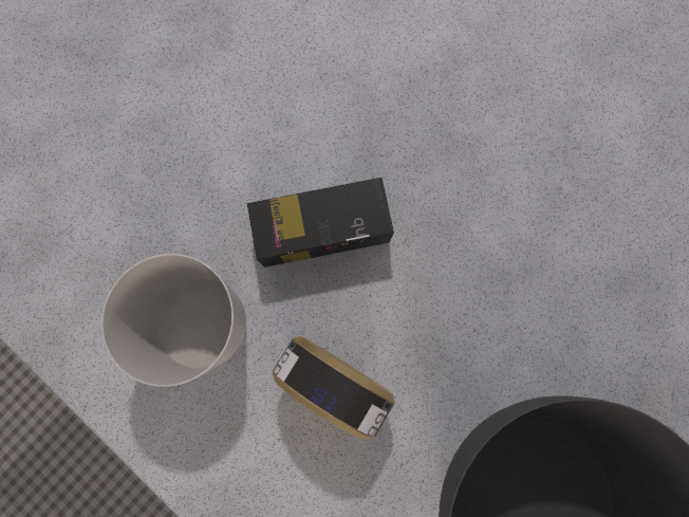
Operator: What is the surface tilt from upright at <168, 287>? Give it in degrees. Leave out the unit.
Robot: 5
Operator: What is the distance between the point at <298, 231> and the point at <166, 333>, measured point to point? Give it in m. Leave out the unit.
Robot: 0.136
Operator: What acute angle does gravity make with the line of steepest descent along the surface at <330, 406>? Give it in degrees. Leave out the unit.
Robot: 84
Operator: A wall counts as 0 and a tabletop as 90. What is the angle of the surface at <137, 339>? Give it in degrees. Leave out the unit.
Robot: 5
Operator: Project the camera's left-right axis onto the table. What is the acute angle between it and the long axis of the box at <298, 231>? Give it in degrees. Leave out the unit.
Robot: 11
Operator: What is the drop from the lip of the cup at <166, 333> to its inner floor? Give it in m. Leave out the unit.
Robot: 0.086
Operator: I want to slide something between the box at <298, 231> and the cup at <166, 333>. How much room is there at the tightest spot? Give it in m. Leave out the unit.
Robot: 0.027
